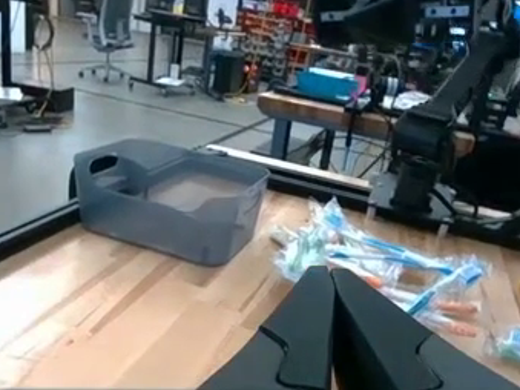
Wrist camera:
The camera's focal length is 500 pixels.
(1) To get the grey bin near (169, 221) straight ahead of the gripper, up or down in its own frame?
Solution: down
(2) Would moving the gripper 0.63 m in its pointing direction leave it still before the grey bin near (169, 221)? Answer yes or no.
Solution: no
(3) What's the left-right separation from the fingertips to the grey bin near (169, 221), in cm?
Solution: left: 13.0 cm
